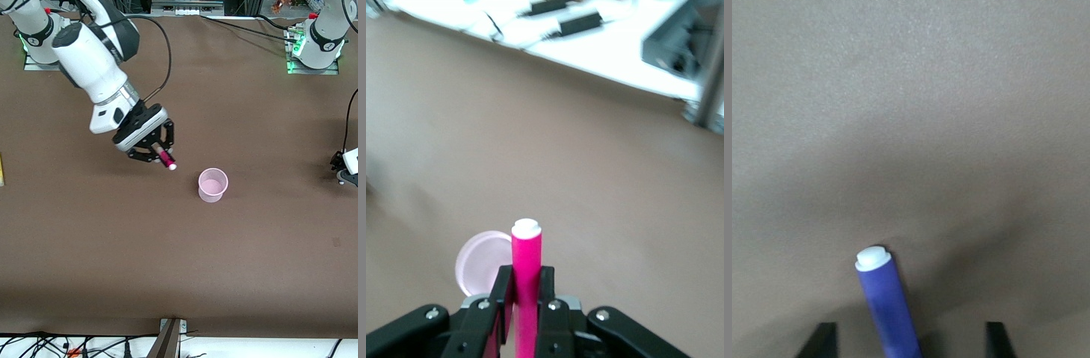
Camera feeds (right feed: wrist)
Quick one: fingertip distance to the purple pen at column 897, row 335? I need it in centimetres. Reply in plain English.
Straight-line range from the fingertips to the purple pen at column 897, row 335: 1.1 cm.
